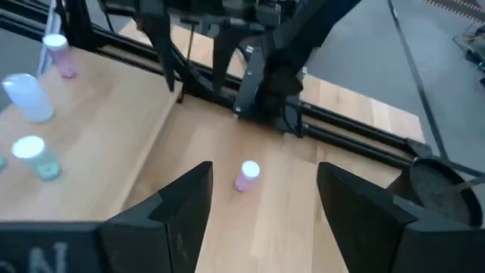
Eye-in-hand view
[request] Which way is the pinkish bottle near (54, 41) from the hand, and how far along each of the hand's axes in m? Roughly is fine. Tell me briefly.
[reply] Estimate: 0.27 m left, 0.06 m up and 0.26 m forward.
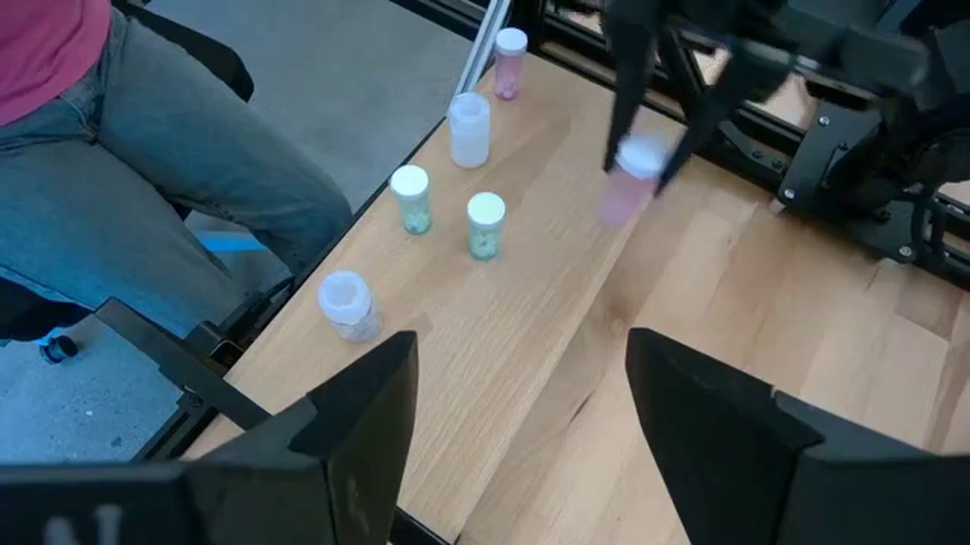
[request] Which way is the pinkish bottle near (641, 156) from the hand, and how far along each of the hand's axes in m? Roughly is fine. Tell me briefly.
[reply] Estimate: 0.07 m right, 0.02 m up and 0.16 m forward.
